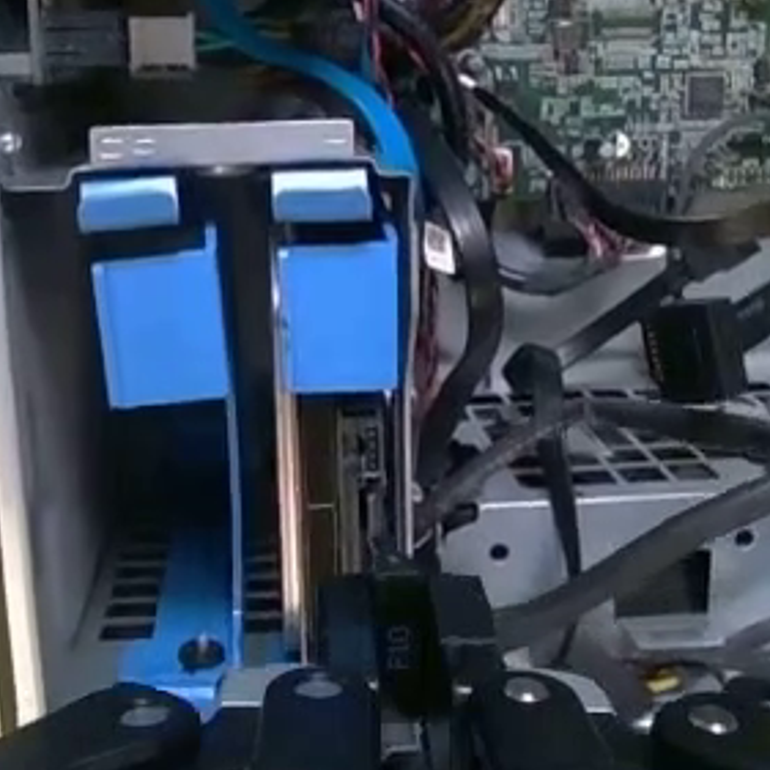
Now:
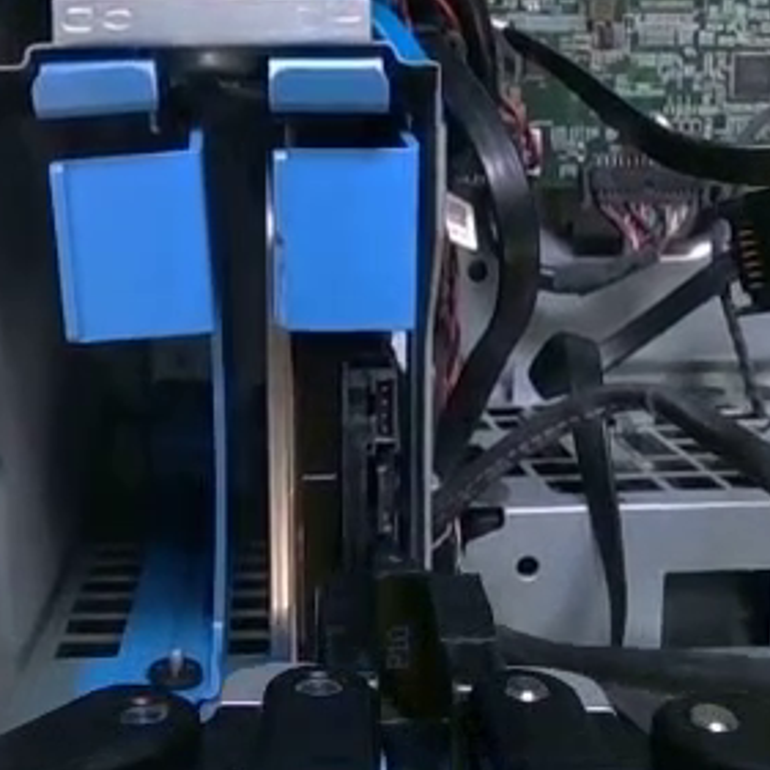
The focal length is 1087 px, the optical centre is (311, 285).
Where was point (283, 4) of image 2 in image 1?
[282, 129]
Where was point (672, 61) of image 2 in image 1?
[632, 83]
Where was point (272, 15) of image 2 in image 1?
[273, 139]
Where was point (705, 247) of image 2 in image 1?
[661, 252]
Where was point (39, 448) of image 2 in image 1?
[78, 464]
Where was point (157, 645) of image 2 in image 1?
[186, 628]
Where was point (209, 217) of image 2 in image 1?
[224, 302]
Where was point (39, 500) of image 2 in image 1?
[80, 509]
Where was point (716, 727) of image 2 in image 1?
on the gripper
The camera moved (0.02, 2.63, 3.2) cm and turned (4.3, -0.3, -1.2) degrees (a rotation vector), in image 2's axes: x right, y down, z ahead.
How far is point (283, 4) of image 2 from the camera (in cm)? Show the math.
In image 1: (282, 129)
Lens distortion: small
With the camera's turn undone = (282, 129) rotated by (-4.3, 0.3, 1.2) degrees = (290, 211)
Parallax in y = 211 - 4 = 207 px
Pixels from centre = 211 - 285 = -74 px
Depth = (focal length · move down - pixels from centre · move ahead) / parallax = (1087 · 2.63 - (-74) · 3.2) / 207 = (2858.81 - (-236.8)) / 207 = 3095.61 / 207 = 15.0 cm
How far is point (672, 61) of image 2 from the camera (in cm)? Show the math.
In image 1: (632, 83)
Lens distortion: small
With the camera's turn undone = (632, 83) rotated by (-4.3, 0.3, 1.2) degrees = (638, 173)
Parallax in y = 173 - 61 = 112 px
Pixels from centre = 173 - 285 = -112 px
Depth = (focal length · move down - pixels from centre · move ahead) / parallax = (1087 · 2.63 - (-112) · 3.2) / 112 = (2858.81 - (-358.4)) / 112 = 3217.21 / 112 = 28.7 cm
